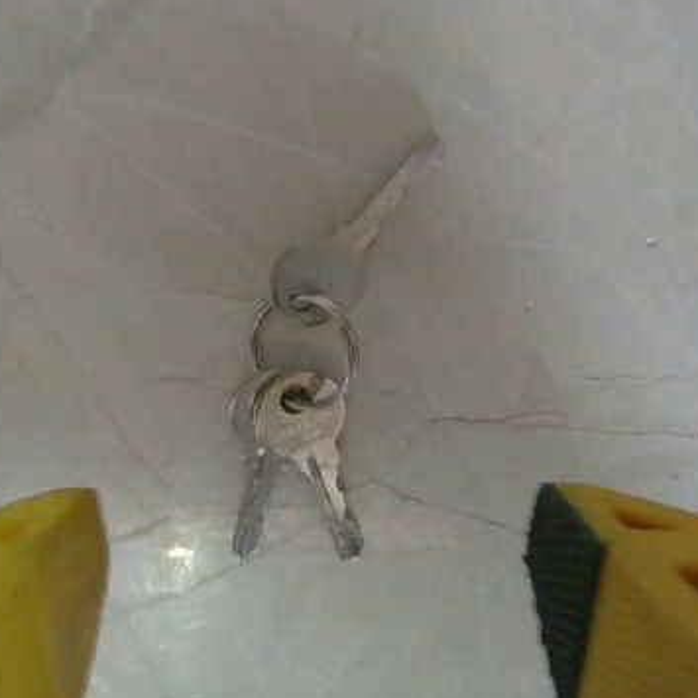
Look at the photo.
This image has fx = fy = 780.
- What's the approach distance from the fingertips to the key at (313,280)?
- 0.051 m
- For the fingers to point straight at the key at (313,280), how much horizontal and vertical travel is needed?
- left 0.001 m and up 0.006 m
